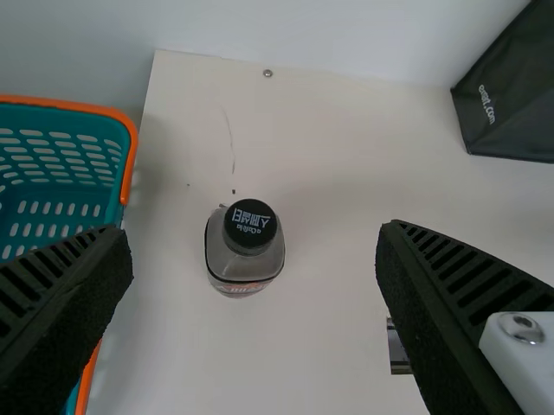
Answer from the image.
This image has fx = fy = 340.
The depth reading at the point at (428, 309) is 8 cm.
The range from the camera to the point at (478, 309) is 7 cm.
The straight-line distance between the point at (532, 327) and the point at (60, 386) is 10 cm.
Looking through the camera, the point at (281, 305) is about 38 cm away.
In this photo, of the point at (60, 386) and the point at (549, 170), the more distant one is the point at (549, 170).
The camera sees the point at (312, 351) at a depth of 37 cm.
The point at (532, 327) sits 6 cm from the camera.
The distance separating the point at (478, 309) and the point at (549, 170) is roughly 61 cm.
